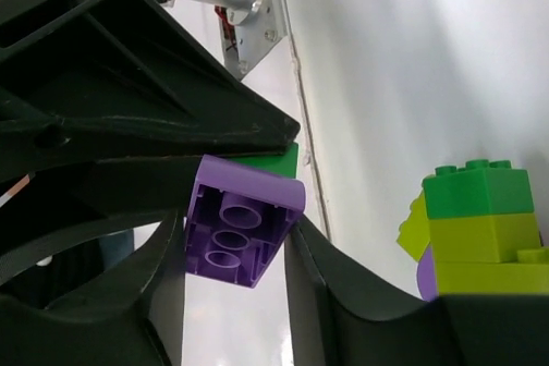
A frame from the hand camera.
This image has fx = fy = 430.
Is the yellow-green brick at pixel [491, 239] wider than what fits between fingers that open to 0.8cm? (yes/no) yes
Looking at the picture, would you say the green brick at pixel [484, 187] is left or right of the purple lego at pixel [244, 211]? right
Which way must the purple lego at pixel [244, 211] move to reach the yellow-green brick at pixel [491, 239], left or right? right
Is the 5cm opening of the gripper wide enough for the green brick at pixel [484, 187]? (yes/no) yes
